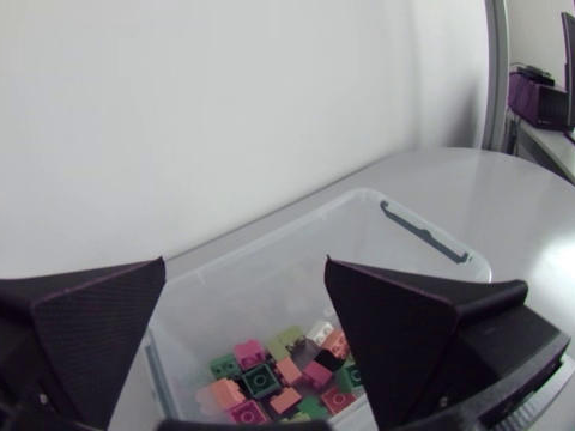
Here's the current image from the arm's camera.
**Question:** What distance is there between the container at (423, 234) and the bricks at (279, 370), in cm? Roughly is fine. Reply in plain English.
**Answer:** As the crow flies, the container at (423, 234) to the bricks at (279, 370) is 22 centimeters.

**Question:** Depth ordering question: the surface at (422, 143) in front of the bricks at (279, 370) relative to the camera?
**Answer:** No.

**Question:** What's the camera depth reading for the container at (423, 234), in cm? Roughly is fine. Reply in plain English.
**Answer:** Along the camera's viewing axis, the container at (423, 234) is 26 centimeters out.

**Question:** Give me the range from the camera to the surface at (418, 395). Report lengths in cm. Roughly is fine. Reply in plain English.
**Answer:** In this image, the depth of the surface at (418, 395) is roughly 5 centimeters.

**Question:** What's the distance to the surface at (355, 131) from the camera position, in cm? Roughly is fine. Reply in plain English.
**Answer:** In this image, the depth of the surface at (355, 131) is roughly 64 centimeters.

